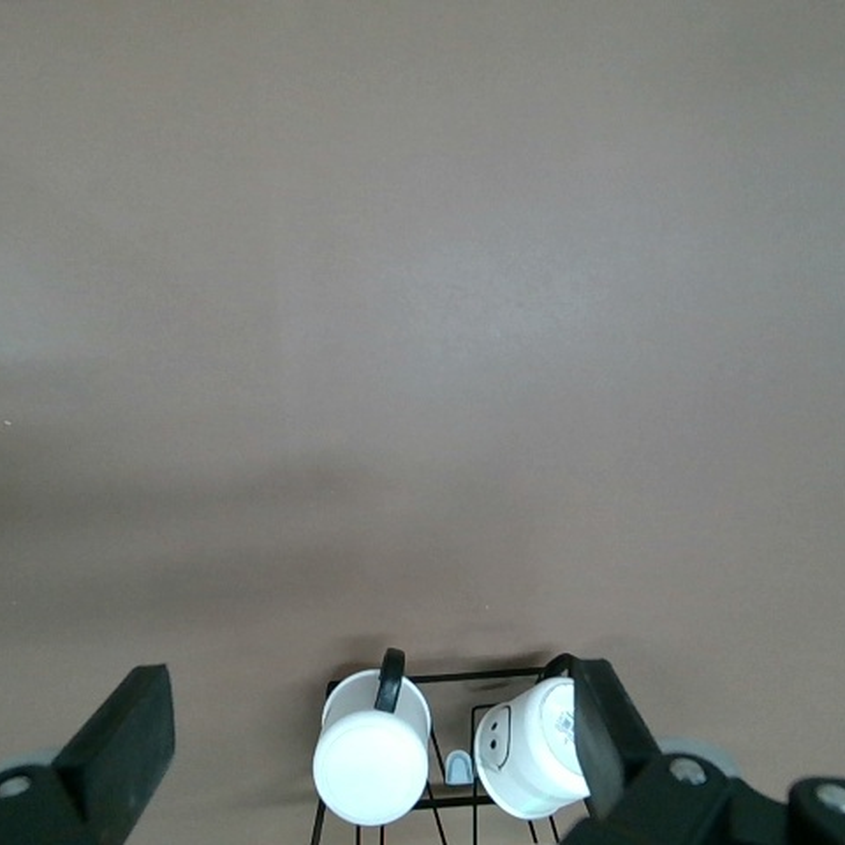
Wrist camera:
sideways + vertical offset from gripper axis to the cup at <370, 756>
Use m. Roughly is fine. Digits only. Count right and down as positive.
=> [-0.02, 0.22]
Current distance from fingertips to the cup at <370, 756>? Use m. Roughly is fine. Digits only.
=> 0.38
